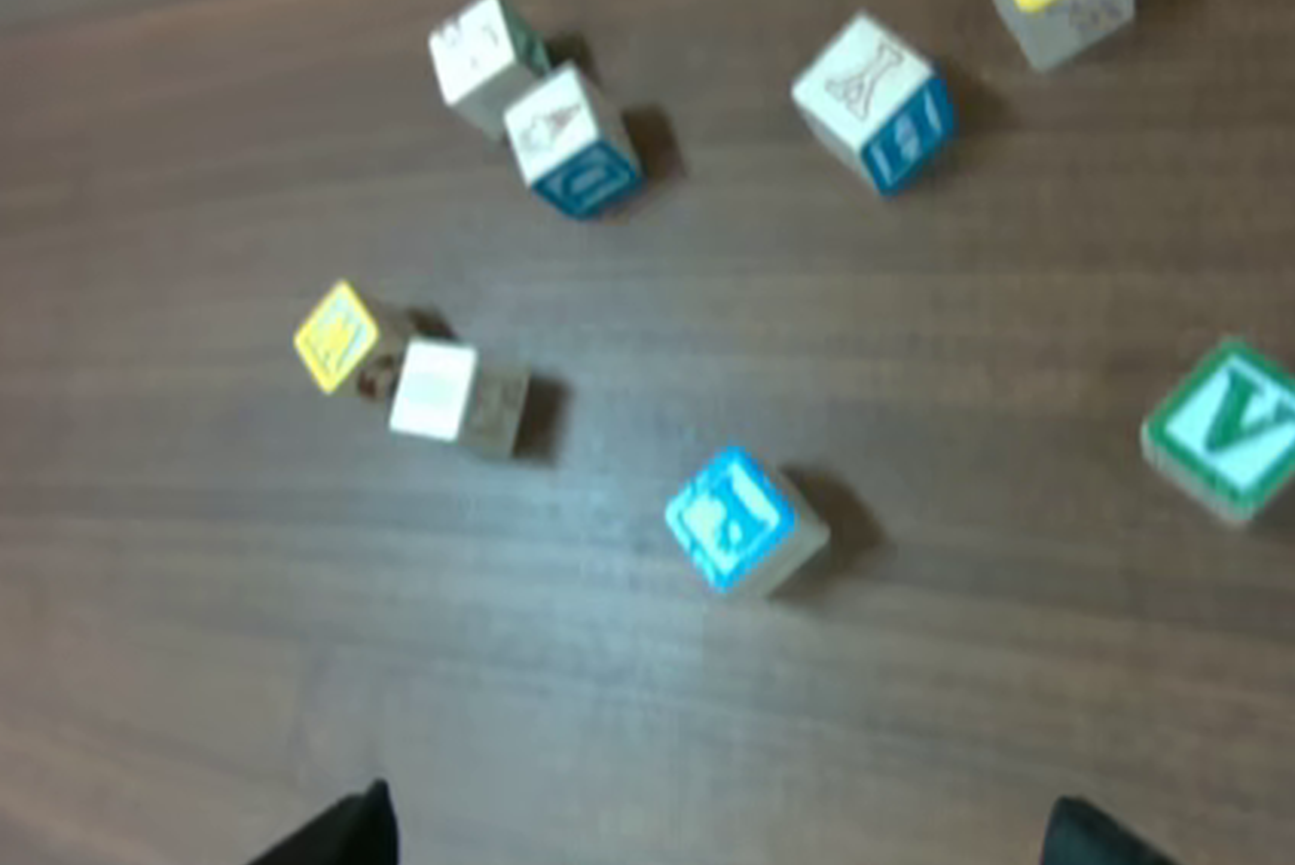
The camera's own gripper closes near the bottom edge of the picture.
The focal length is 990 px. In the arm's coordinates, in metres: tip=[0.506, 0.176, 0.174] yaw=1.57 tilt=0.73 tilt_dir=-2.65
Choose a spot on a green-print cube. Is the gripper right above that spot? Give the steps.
Green-print cube: pixel (1238, 426)
Where the gripper would land: (987, 742)
Error right in the picture: about 0.063 m
Error up in the picture: about 0.071 m
Picture right, in the arm's axes = (cos(yaw), sin(yaw)) = (cos(1.57), sin(1.57)) = (0.001, 1.000)
Picture up, in the arm's axes = (-sin(yaw), cos(yaw)) = (-1.000, 0.001)
Move = error right * picture right + error up * picture up = 0.063 * (0.001, 1.000) + 0.071 * (-1.000, 0.001) = (-0.071, 0.063) m
Target = tip + move = (0.506, 0.176) + (-0.071, 0.063) = (0.435, 0.239) m
Length of the move = sqrt((-0.071)^2 + 0.063^2) = 0.095 m
Lined up (within 0.02 m)? 0.095 >= 0.02, so no
